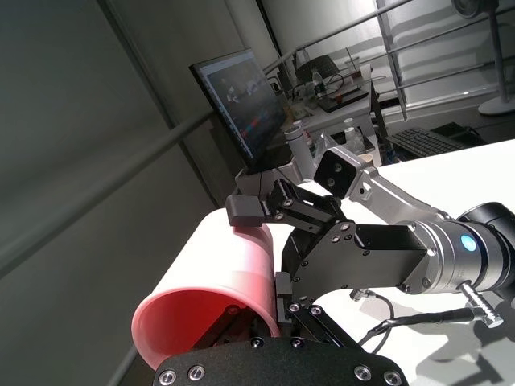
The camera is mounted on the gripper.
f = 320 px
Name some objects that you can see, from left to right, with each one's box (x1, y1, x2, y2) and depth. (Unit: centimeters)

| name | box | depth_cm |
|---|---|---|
| black computer monitor | [190, 50, 286, 167] | 114.3 |
| white bottle | [284, 121, 315, 179] | 113.4 |
| clear plastic bottle | [312, 68, 326, 98] | 195.6 |
| white bottle | [344, 127, 365, 155] | 109.4 |
| black keyboard | [386, 128, 469, 158] | 122.5 |

